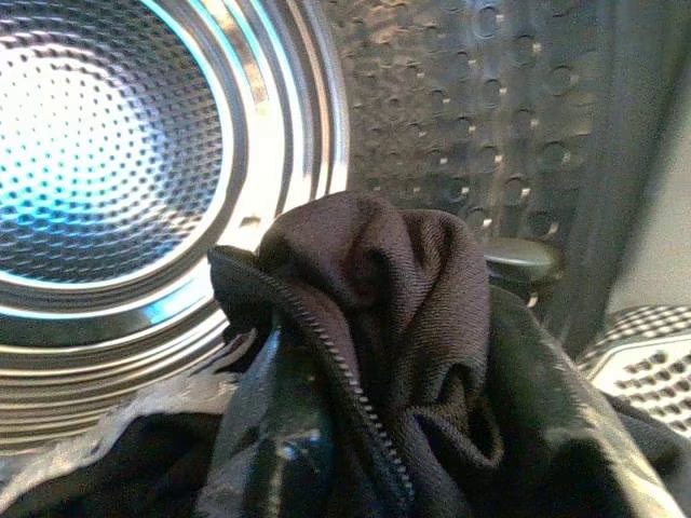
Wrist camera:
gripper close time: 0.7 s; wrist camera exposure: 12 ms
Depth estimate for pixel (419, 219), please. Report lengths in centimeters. 8.2
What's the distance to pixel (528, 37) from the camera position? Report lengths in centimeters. 34.6
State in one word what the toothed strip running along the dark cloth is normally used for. Fastening
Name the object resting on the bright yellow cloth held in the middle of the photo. The cloth is dark, not yellow.
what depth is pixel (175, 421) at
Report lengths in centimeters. 9.3
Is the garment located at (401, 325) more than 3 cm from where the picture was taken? yes
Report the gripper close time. The gripper close time is 0.7 s.
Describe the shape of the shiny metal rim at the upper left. The shiny metal rim is round, like a ring.
